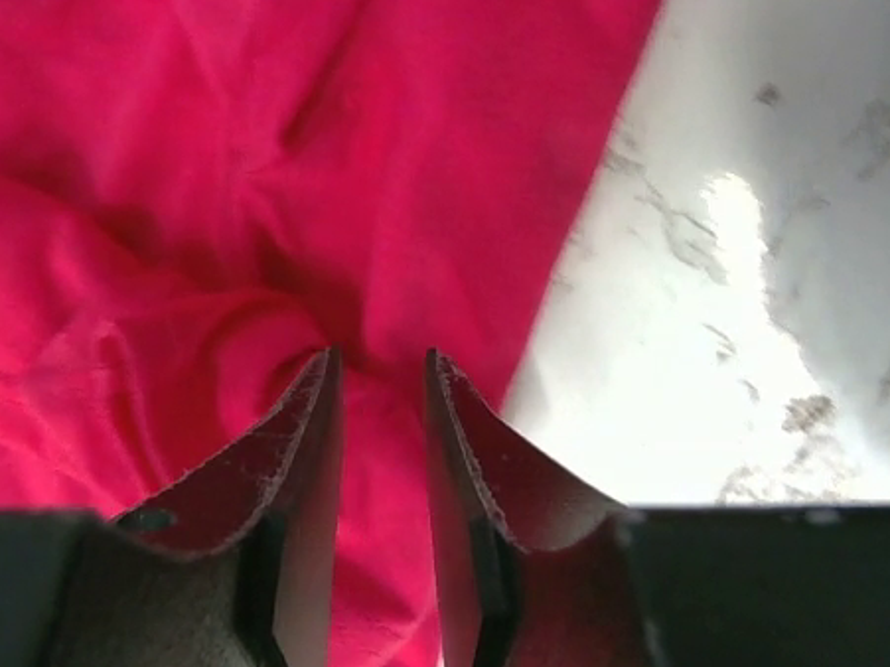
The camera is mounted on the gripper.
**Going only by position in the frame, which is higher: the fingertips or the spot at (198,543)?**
the fingertips

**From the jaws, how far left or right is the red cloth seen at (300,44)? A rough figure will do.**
left 19 millimetres

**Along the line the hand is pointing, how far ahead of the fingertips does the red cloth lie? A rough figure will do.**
80 millimetres

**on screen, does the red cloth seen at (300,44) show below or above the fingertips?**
above

